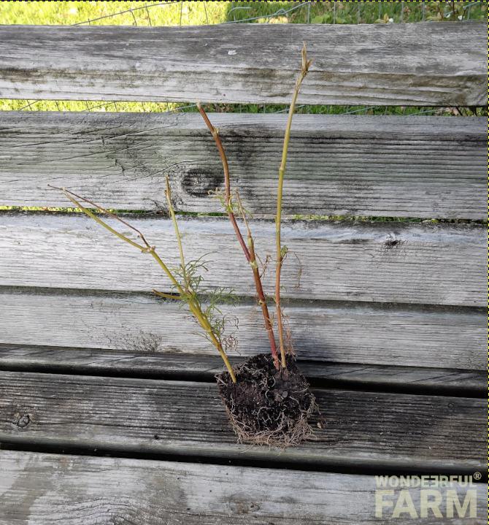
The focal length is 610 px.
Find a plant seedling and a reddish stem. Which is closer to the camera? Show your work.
Plant seedling: at (264, 377), depth ≈ 57.7 cm
Reddish stem: at (239, 234), depth ≈ 46.0 cm
Comparison: 46.0 < 57.7
Closer to the camera: reddish stem
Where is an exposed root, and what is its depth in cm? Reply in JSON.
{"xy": [268, 402], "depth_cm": 56.4}
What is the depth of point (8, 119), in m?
0.521
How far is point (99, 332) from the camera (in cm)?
65.2
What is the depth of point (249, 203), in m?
0.537
